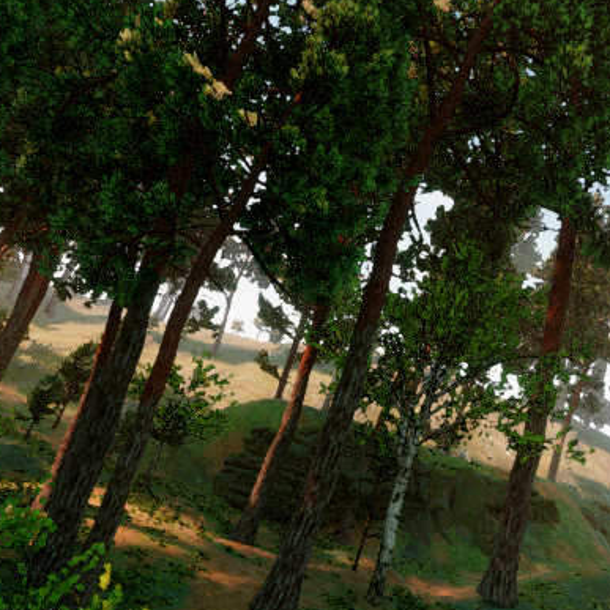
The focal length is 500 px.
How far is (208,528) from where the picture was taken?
25.3 meters

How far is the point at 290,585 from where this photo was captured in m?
16.4

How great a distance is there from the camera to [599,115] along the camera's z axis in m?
20.1

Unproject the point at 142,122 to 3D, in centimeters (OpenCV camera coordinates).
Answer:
(-619, -708, 2145)

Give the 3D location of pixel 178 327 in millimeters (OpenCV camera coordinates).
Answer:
(-3409, 678, 14593)

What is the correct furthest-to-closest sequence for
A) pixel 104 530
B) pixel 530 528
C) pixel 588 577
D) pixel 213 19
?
pixel 530 528 → pixel 588 577 → pixel 213 19 → pixel 104 530

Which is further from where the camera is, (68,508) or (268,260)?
(268,260)

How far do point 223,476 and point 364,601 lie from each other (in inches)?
660

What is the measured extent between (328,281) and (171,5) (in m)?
16.0

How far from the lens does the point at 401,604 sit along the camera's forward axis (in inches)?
831

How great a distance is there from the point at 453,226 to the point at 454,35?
43.2ft

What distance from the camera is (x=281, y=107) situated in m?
19.1

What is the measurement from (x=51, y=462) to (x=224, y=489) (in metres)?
11.3

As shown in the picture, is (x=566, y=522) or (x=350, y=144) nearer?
(x=350, y=144)

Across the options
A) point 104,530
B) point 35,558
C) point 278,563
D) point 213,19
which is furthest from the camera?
point 213,19

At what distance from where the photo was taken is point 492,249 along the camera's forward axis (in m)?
37.4

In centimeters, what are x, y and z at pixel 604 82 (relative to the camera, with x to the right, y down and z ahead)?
(1246, -917, 2026)

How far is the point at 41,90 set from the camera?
59.2 feet

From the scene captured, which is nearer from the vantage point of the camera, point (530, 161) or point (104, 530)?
point (104, 530)

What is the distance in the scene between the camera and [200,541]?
71.0 ft

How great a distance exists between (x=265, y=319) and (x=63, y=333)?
32.4 m

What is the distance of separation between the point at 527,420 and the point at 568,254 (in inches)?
420

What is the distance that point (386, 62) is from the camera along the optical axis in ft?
49.9
